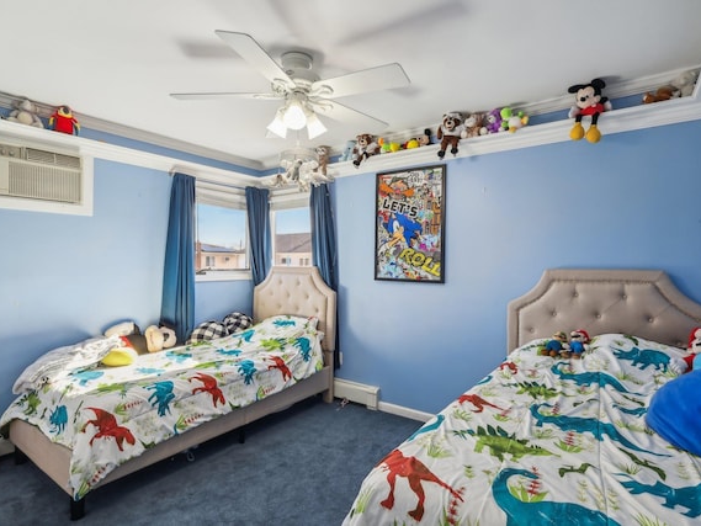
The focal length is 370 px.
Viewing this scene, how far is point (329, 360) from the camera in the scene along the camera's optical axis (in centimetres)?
363

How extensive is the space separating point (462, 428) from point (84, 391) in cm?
222

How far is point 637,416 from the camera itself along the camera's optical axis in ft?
4.58

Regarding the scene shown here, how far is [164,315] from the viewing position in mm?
3520

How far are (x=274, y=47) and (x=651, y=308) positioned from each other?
106 inches

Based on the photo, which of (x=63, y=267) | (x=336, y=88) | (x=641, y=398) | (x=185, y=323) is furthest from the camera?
(x=185, y=323)

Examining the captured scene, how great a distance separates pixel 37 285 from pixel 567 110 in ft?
13.4

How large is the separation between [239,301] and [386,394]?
1962mm

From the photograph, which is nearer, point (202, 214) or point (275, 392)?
point (275, 392)

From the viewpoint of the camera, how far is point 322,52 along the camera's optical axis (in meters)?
2.02

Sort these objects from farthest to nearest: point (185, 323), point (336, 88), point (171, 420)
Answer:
1. point (185, 323)
2. point (171, 420)
3. point (336, 88)

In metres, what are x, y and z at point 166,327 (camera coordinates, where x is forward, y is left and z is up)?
(3.50, 1.71, -0.60)

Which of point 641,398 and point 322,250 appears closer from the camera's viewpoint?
point 641,398

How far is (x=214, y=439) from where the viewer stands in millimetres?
2920

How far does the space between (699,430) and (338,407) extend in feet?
9.29

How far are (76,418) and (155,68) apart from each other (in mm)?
2023

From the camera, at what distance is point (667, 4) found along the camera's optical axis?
157cm

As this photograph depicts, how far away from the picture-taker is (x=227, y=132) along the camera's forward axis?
333 cm

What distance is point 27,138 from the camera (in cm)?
273

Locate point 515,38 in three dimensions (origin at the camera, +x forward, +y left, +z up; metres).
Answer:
(1.86, -0.85, 1.15)

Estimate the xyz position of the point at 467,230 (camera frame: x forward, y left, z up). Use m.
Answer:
(2.96, -0.96, 0.26)

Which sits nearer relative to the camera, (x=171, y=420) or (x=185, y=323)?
(x=171, y=420)

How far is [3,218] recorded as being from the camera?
105 inches
